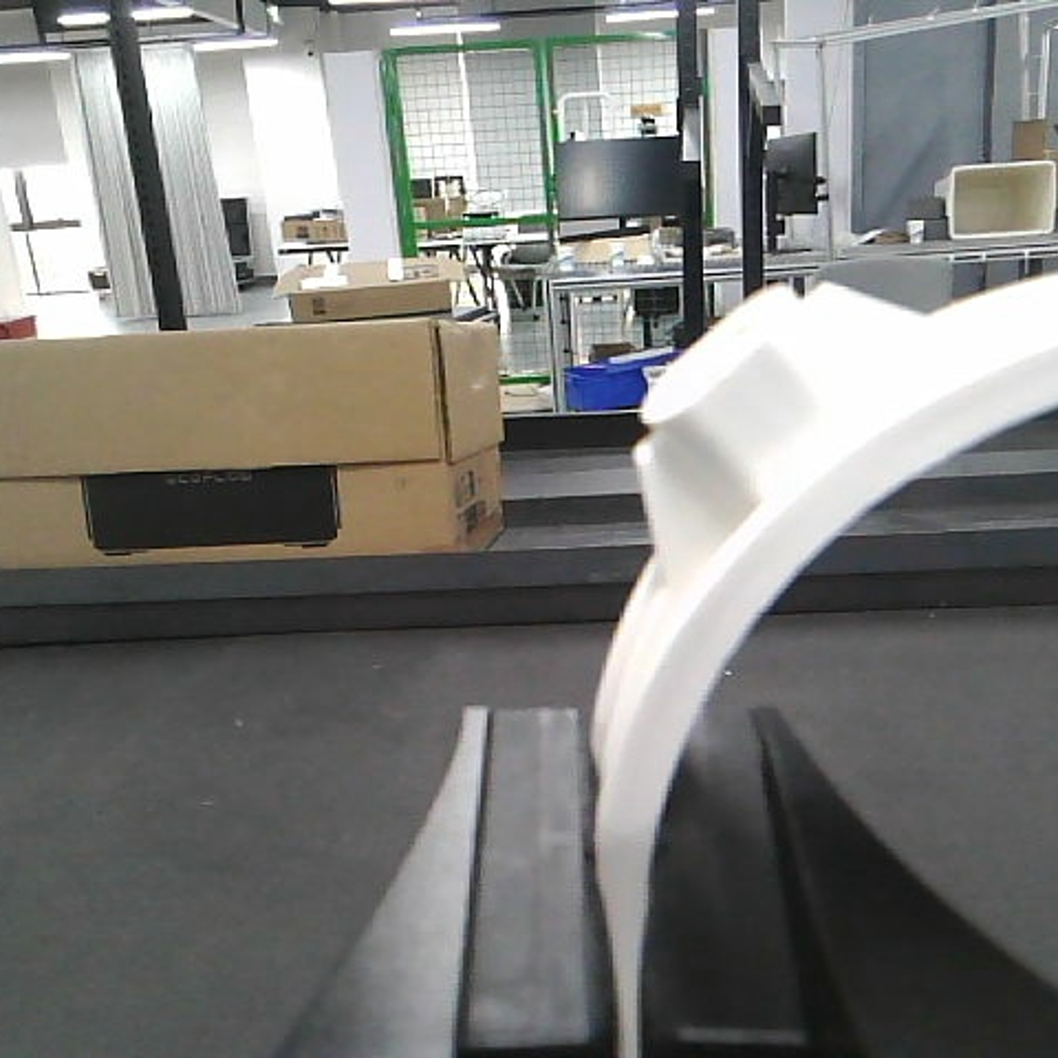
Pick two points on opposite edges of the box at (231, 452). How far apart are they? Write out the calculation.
Actual size ≈ 22.0 cm
Edges: (225, 332), (237, 558)
Apparent size = √((237 - 225)² + (558 - 332)²) = 226 px
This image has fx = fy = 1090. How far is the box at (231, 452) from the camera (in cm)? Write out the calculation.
Distance from the camera = focal length × actual size / apparent size = 1090 × 22.0 / 226 = 106.1 cm
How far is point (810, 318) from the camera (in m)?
0.089
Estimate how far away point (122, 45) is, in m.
1.793
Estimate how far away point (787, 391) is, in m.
0.084
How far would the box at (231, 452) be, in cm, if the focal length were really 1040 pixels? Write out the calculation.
Distance from the camera = focal length × actual size / apparent size = 1040 × 22.0 / 226 = 101.2 cm
